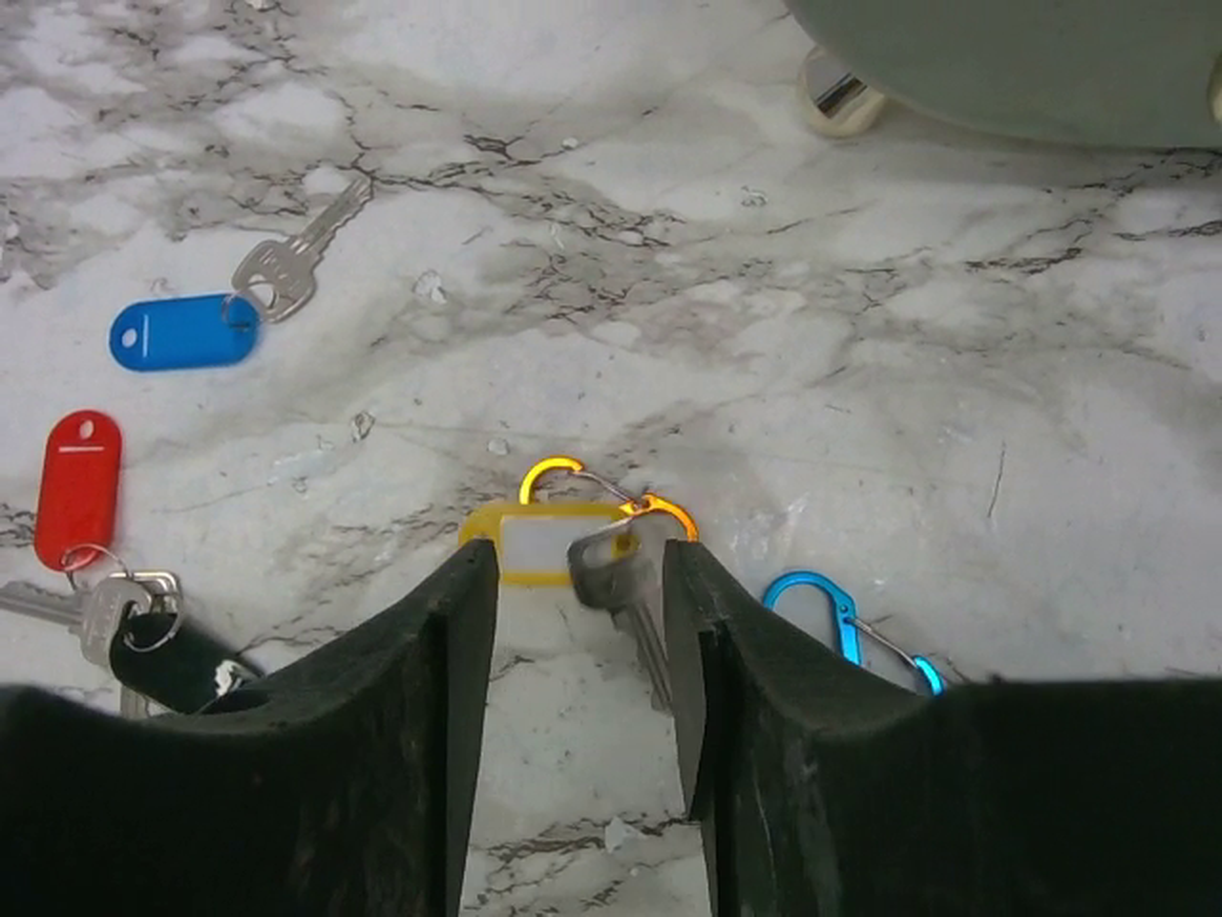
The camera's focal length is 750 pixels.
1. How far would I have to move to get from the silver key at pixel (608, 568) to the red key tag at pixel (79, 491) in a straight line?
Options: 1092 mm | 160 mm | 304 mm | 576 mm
160 mm
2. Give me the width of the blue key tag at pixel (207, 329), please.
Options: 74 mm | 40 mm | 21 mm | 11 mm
21 mm
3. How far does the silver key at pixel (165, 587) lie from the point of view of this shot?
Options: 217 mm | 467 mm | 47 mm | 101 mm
217 mm
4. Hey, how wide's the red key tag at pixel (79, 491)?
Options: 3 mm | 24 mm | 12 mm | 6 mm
24 mm
